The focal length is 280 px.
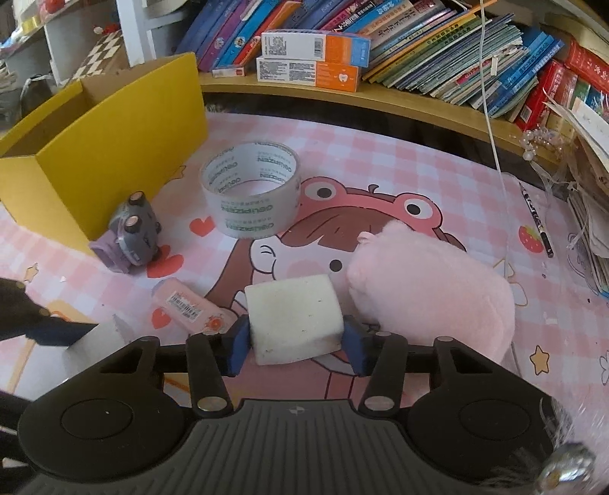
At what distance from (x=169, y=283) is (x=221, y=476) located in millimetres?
167

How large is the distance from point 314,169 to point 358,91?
6.30 inches

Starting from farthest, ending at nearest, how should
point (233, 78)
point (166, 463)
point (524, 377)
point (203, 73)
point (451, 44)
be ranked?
point (203, 73), point (233, 78), point (451, 44), point (524, 377), point (166, 463)

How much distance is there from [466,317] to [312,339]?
2.91 inches

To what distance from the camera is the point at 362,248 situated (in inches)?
6.31

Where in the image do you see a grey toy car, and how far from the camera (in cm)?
(133, 234), 18.4 cm

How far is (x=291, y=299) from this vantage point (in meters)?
0.145

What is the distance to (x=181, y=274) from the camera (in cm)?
20.7

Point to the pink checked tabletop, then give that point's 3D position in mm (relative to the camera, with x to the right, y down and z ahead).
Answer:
[381, 152], at (100, -118, 307)

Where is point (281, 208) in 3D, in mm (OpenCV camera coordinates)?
(-10, -34, 213)

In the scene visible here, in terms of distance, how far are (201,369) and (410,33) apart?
1.440 feet

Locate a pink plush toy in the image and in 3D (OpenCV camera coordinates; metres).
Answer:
(430,289), at (0.064, 0.017, 0.123)

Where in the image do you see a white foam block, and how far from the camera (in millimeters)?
(295,318), 138 millimeters

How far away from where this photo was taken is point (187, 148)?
0.297 metres

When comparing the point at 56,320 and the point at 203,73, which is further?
the point at 203,73

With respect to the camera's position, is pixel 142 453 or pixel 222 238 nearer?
pixel 142 453

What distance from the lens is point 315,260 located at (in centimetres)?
21.4

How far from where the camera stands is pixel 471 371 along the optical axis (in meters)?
0.068

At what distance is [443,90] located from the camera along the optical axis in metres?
0.324

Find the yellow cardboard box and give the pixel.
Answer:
(114, 152)

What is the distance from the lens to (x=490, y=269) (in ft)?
0.413

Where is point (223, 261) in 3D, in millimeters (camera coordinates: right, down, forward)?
(-55, 5, 214)

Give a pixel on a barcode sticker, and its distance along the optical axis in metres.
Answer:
(190,308), 0.168 metres
